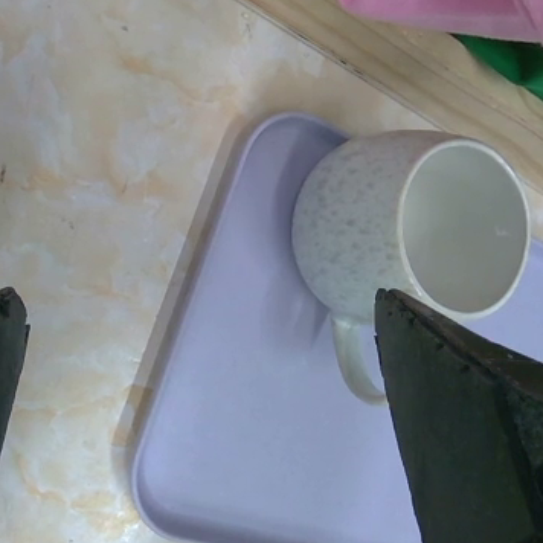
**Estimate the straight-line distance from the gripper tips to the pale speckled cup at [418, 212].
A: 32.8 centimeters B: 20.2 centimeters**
B: 20.2 centimeters

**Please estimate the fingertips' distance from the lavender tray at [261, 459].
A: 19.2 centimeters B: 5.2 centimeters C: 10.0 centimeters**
A: 19.2 centimeters

